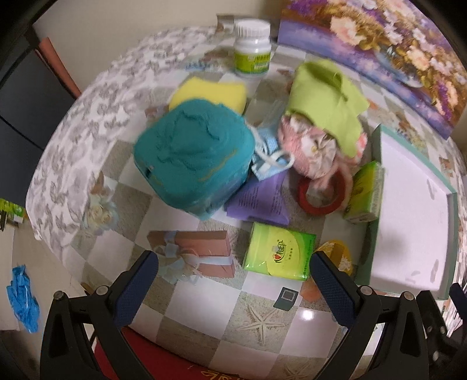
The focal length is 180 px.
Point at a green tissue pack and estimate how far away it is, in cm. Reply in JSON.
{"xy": [279, 252], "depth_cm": 14.7}
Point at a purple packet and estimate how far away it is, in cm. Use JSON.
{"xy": [258, 201], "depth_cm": 16.0}
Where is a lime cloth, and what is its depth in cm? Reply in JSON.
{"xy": [323, 94], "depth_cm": 11.4}
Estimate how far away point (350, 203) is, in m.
0.162
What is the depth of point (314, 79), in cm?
11.5
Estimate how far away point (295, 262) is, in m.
0.143
